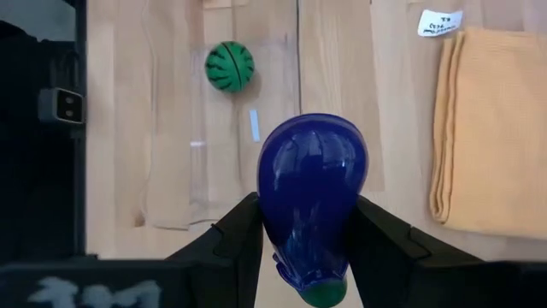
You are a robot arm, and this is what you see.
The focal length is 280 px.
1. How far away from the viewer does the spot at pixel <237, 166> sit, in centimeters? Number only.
37.9
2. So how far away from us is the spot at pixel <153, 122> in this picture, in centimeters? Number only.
39.5
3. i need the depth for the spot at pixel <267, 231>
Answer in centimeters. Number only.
9.4
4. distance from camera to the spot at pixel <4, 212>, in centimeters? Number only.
39.7
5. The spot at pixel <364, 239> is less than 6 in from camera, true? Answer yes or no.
Yes
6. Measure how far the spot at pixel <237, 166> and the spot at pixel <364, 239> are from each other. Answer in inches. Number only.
12.2
